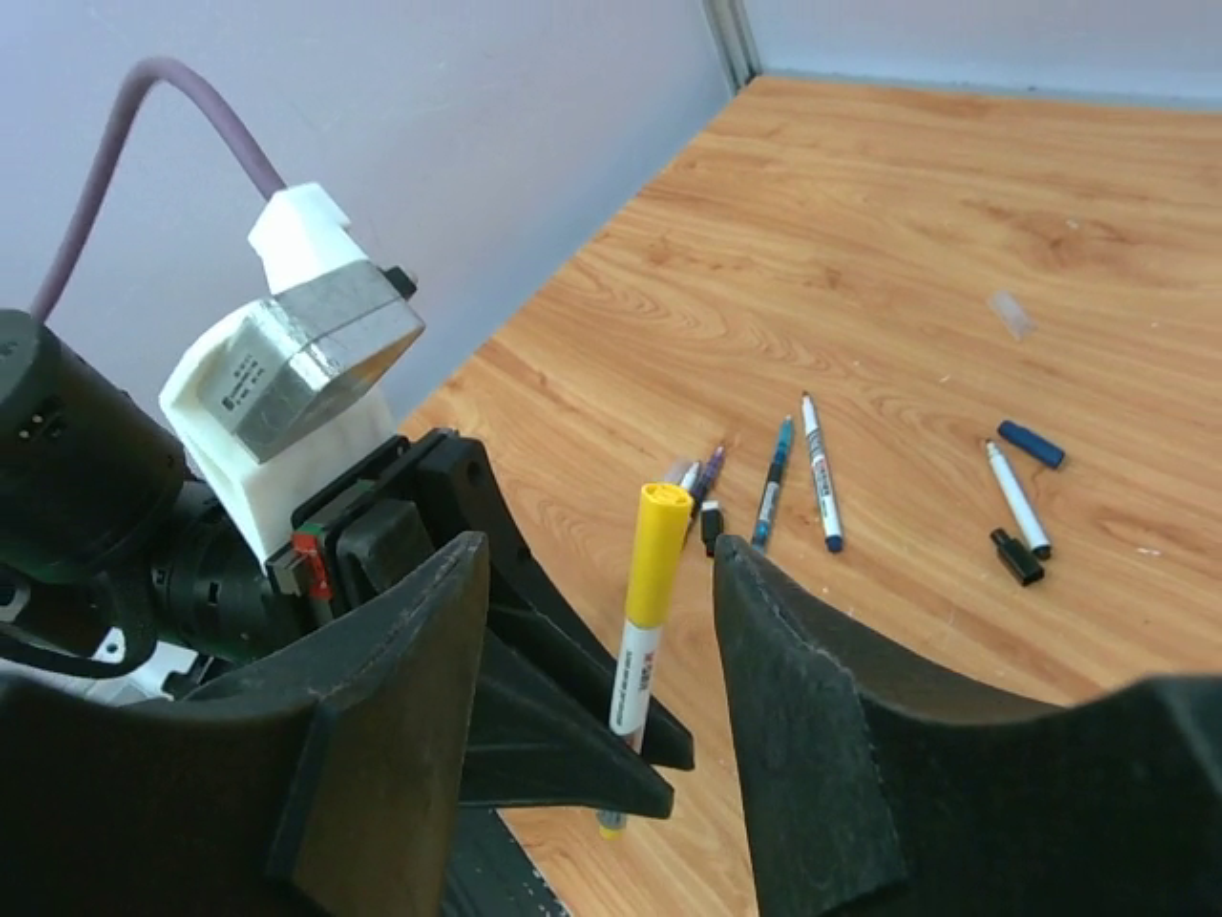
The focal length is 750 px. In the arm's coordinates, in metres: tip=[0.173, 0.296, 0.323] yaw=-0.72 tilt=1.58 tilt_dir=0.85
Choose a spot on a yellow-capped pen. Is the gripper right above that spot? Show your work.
Yellow-capped pen: at (663, 514)
Spot straight below the gripper: (845, 872)
Error right in the picture ≈ 0.013 m (measured in the arm's xy plane; from this camera angle, the point appears left of the landing spot)
Error up in the picture ≈ 0.019 m
Picture right, in the arm's axes = (cos(yaw), sin(yaw)) = (cos(-0.72), sin(-0.72)) = (0.752, -0.659)
Picture up, in the arm's axes = (-sin(yaw), cos(yaw)) = (0.659, 0.752)
Move = error right × picture right + error up × picture up = 0.013 × (0.752, -0.659) + 0.019 × (0.659, 0.752) = (0.022, 0.006) m
Target = tip + move = (0.173, 0.296) + (0.022, 0.006) = (0.195, 0.302) m
Length of the move = √(0.022² + 0.006²) = 0.023 m
Lined up (within 0.02 m)? 0.023 ≥ 0.02, so no
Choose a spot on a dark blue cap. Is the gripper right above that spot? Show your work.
Dark blue cap: at (1033, 444)
Spot straight below the gripper: (845, 872)
Error right in the picture ≈ 0.159 m
Error up in the picture ≈ 0.213 m
Picture right, in the arm's axes = (cos(yaw), sin(yaw)) = (cos(-0.72), sin(-0.72)) = (0.752, -0.659)
Picture up, in the arm's axes = (-sin(yaw), cos(yaw)) = (0.659, 0.752)
Move = error right × picture right + error up × picture up = 0.159 × (0.752, -0.659) + 0.213 × (0.659, 0.752) = (0.260, 0.055) m
Target = tip + move = (0.173, 0.296) + (0.260, 0.055) = (0.433, 0.351) m
Length of the move = √(0.260² + 0.055²) = 0.266 m
Lined up (within 0.02 m)? 0.266 ≥ 0.02, so no
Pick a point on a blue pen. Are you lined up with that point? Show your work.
Blue pen: at (766, 516)
Spot straight below the gripper: (845, 872)
Error right in the picture ≈ -0.008 m
Error up in the picture ≈ 0.209 m
Picture right, in the arm's axes = (cos(yaw), sin(yaw)) = (cos(-0.72), sin(-0.72)) = (0.752, -0.659)
Picture up, in the arm's axes = (-sin(yaw), cos(yaw)) = (0.659, 0.752)
Move = error right × picture right + error up × picture up = -0.008 × (0.752, -0.659) + 0.209 × (0.659, 0.752) = (0.132, 0.162) m
Target = tip + move = (0.173, 0.296) + (0.132, 0.162) = (0.305, 0.458) m
Length of the move = √(0.132² + 0.162²) = 0.209 m
Lined up (within 0.02 m)? 0.209 ≥ 0.02, so no
